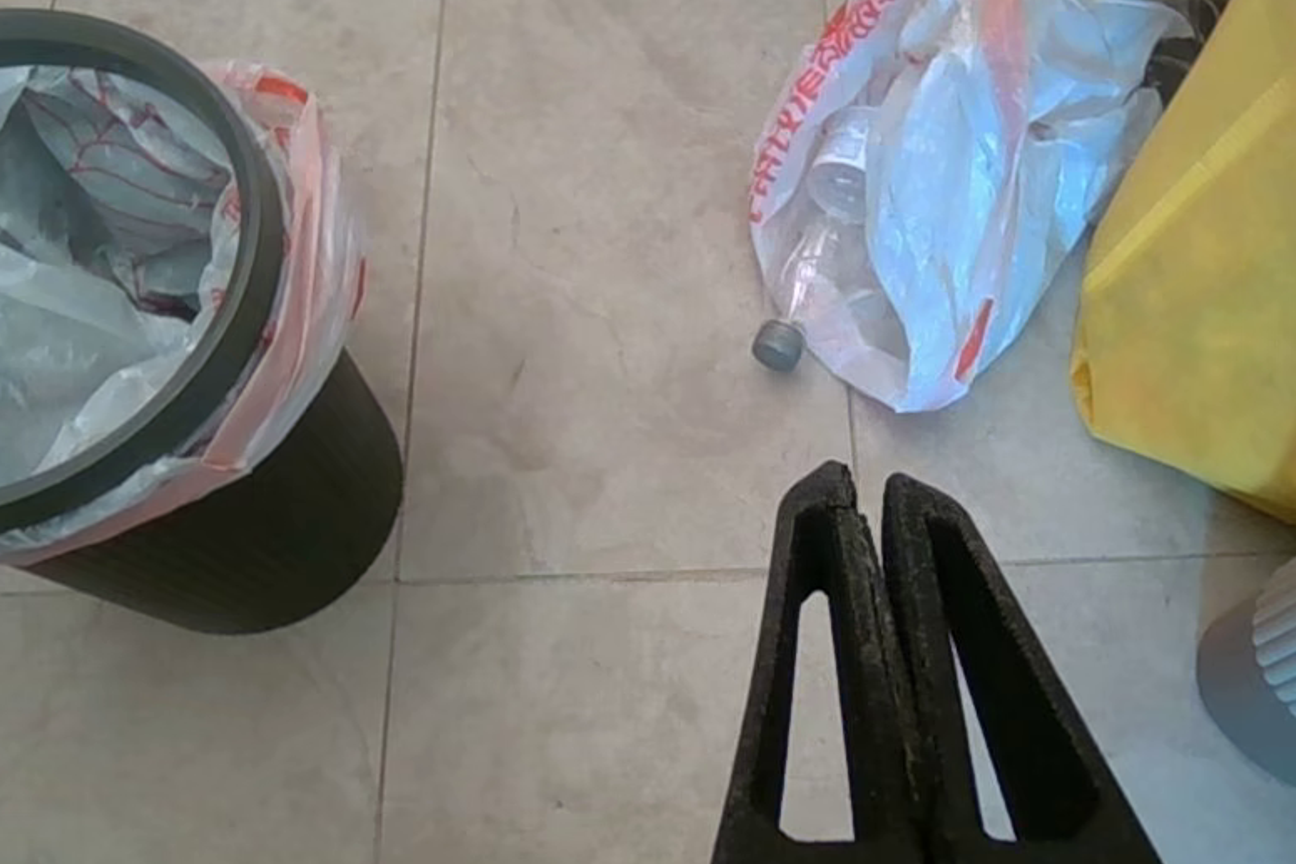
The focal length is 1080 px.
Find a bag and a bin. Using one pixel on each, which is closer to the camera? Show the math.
Bag: at (962, 114), depth ≈ 56.3 cm
Bin: at (40, 385), depth ≈ 49.3 cm
Comparison: 49.3 < 56.3
Closer to the camera: bin
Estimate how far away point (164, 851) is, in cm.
63.7
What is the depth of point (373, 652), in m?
0.679
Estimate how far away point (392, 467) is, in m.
0.691
